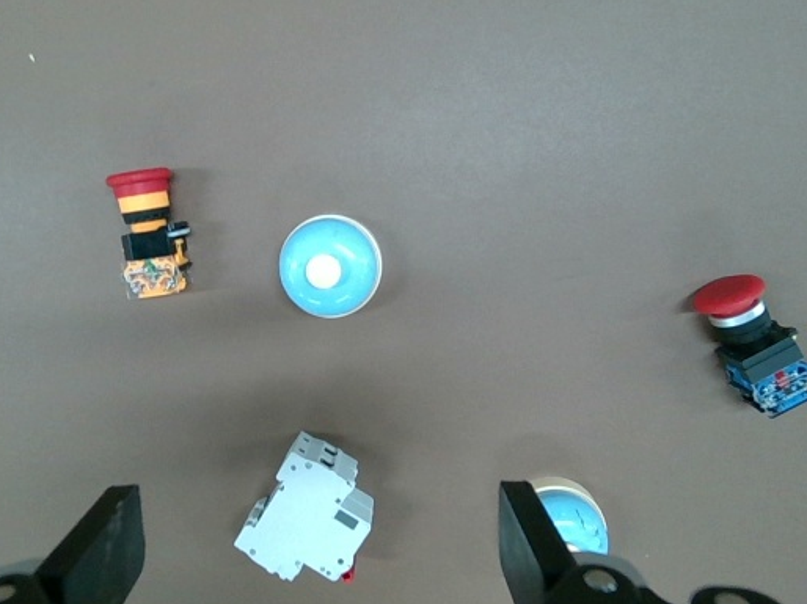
Operator: Would the white breaker remain out ahead of the end effector after it moves 10 cm forward?
Robot: Yes
Operator: how far left or right do the fingers have to go to be in line with the white breaker
[centimetres]
Robot: Left: 1.6 cm
Operator: How much do I need to move up or down, in my own frame, to center the gripper on the white breaker (centimetres)?
Robot: Down: 11.6 cm
